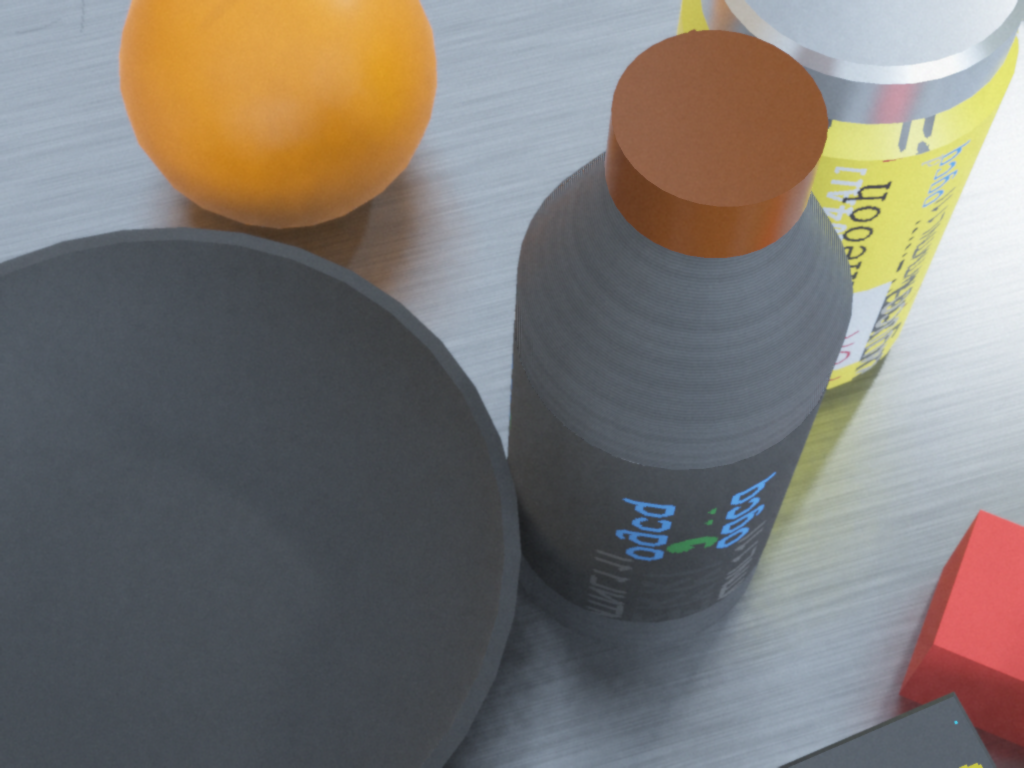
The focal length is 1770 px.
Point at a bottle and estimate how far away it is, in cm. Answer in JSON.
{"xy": [674, 342], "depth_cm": 26.0}
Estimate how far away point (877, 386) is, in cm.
38.6
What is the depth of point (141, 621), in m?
0.352
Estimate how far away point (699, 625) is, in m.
0.353
